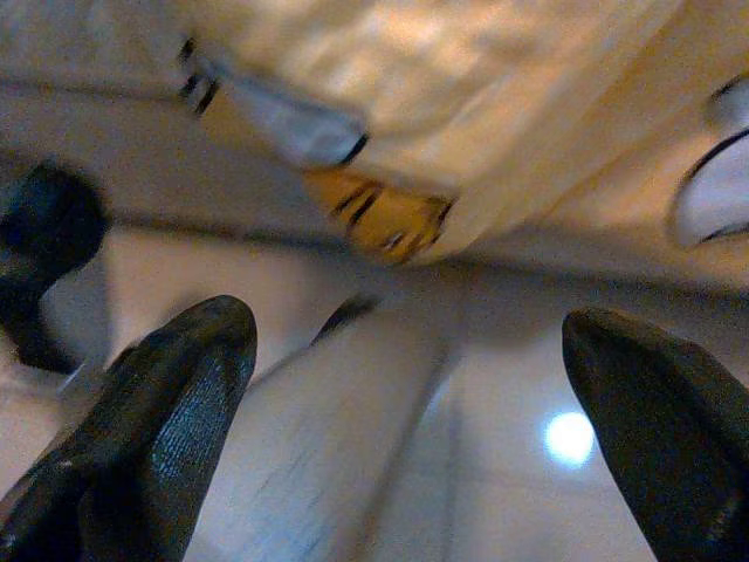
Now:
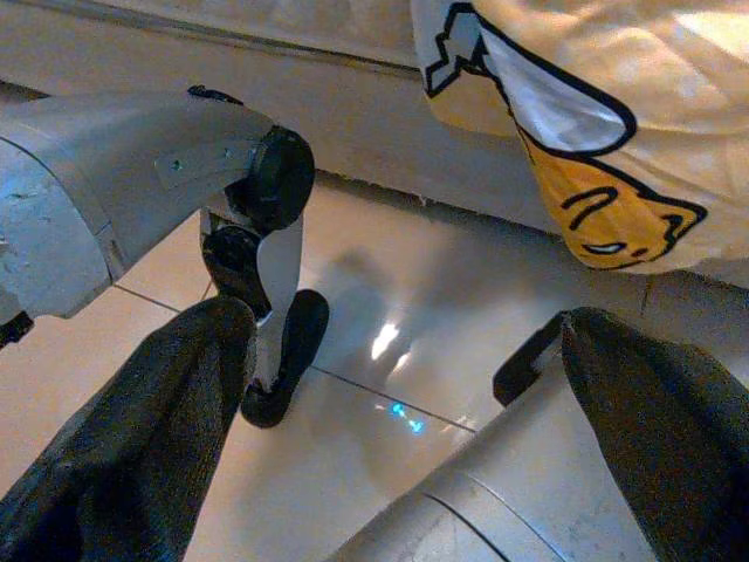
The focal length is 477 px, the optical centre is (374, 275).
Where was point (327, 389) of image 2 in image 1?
hidden
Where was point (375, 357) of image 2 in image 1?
hidden
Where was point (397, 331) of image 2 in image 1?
hidden
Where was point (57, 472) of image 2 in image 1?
on the gripper
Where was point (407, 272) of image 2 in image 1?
hidden
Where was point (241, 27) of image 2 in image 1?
out of view
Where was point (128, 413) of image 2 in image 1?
on the gripper
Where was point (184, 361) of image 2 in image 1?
on the gripper
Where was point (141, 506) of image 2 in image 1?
on the gripper
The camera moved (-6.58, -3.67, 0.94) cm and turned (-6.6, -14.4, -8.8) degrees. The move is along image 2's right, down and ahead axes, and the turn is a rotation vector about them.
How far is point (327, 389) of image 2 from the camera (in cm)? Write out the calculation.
Match in image 1: hidden, so can't triangulate
Depth by eye ≈ 63.4 cm
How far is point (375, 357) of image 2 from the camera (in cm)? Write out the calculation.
Match in image 1: hidden, so can't triangulate
Depth by eye ≈ 63.8 cm
